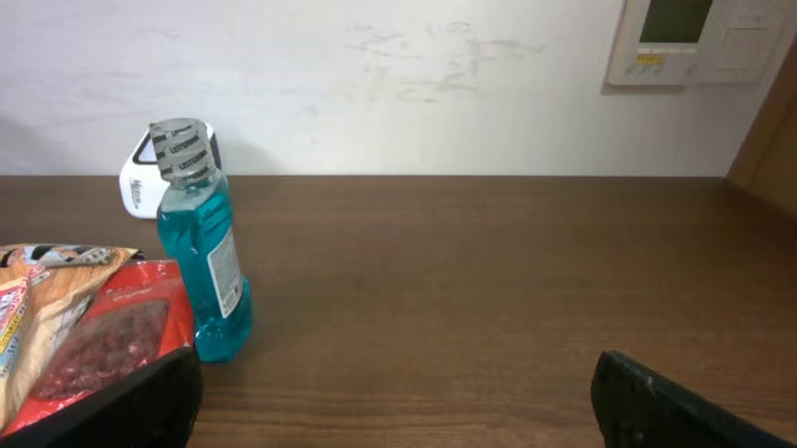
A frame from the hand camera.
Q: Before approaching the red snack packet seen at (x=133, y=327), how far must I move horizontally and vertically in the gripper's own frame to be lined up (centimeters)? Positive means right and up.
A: -18.8, -11.7
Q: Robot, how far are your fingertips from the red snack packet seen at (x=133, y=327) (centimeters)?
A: 27.1
